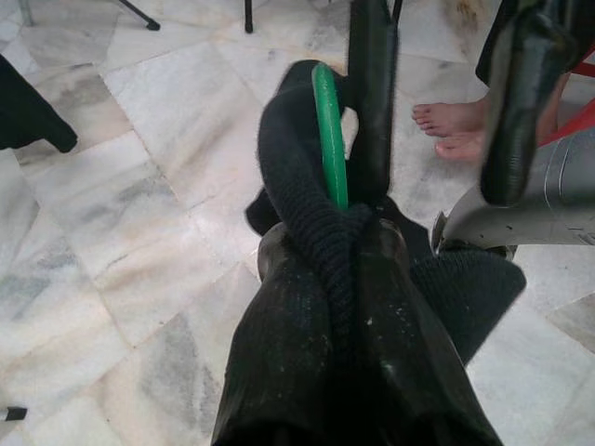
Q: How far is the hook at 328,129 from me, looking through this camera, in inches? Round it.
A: about 4in
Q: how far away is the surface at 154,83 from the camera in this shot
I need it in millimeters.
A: about 1000mm
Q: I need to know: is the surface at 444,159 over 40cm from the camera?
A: yes
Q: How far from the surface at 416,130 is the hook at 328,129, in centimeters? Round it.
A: about 89cm
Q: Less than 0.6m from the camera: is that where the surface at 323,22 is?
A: no
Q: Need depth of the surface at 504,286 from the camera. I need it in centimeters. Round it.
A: about 11cm
